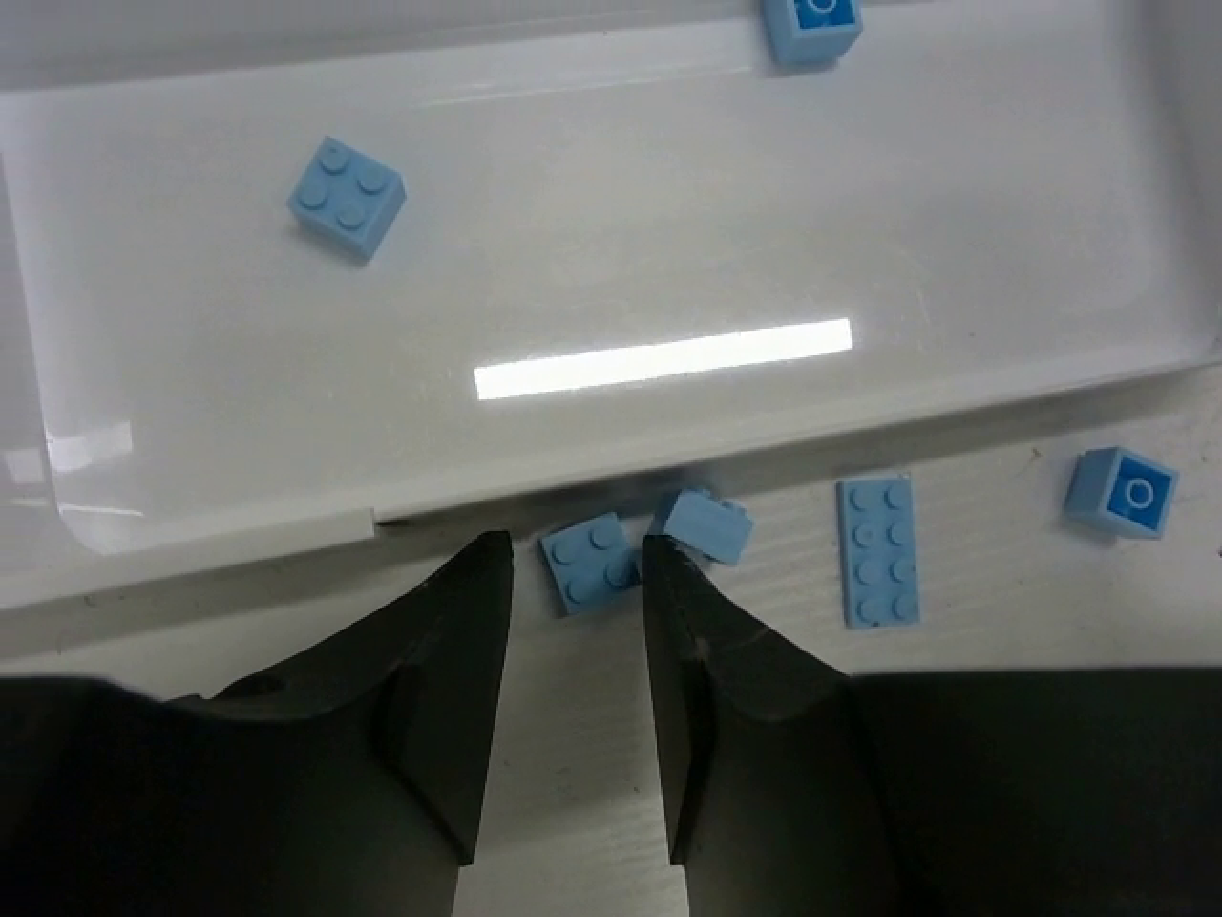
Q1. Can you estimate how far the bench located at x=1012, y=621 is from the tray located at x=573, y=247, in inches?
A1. 5.0

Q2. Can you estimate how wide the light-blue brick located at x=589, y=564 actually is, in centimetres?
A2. 1.7

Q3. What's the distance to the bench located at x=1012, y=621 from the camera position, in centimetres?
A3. 16.6

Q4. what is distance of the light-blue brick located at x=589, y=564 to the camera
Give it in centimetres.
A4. 14.7

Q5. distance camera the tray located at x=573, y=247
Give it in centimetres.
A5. 15.5

